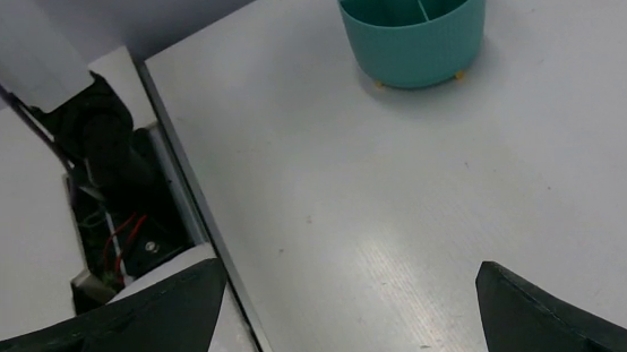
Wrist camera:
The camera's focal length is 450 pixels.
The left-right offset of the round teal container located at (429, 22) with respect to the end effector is 62 millimeters right.
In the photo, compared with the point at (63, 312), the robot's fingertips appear higher.
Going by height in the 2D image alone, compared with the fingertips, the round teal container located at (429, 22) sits higher.
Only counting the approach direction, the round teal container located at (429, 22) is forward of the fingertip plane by 310 millimeters.
